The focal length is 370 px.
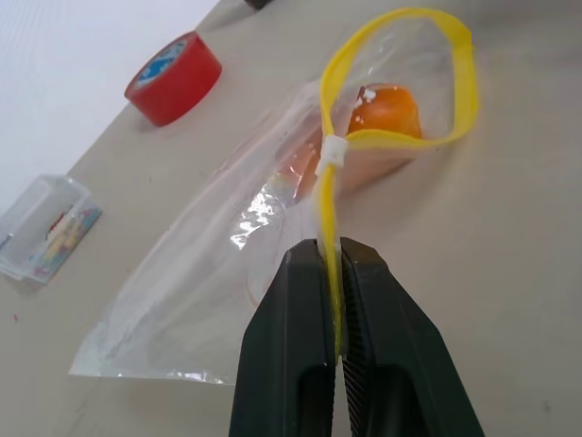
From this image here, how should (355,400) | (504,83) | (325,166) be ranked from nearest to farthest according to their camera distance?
(355,400) → (325,166) → (504,83)

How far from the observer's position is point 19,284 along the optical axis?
399mm

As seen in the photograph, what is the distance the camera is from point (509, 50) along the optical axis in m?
0.189

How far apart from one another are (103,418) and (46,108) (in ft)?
2.085

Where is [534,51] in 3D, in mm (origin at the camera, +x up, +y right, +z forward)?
(82, 119, 180)

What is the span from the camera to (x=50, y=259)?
1.185ft

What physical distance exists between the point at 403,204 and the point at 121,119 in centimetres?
53.8

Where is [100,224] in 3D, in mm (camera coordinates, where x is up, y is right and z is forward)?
(-6, -191, 371)

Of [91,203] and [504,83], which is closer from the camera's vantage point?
[504,83]

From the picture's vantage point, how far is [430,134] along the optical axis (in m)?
0.183

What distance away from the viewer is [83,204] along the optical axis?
369 mm

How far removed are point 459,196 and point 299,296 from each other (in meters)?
0.113

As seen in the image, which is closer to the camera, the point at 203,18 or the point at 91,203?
the point at 91,203

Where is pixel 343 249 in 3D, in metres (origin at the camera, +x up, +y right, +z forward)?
(-0.007, 0.012, 0.086)

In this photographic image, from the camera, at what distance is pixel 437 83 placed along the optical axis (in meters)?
0.202

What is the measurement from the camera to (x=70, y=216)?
1.206ft

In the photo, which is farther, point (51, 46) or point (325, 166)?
point (51, 46)

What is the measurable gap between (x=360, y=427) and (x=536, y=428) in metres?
0.065

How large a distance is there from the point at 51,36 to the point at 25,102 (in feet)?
0.410

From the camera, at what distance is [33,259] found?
363mm

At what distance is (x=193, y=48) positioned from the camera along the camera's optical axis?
417 mm

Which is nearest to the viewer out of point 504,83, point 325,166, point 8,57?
point 325,166

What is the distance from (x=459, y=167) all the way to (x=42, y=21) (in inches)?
27.00
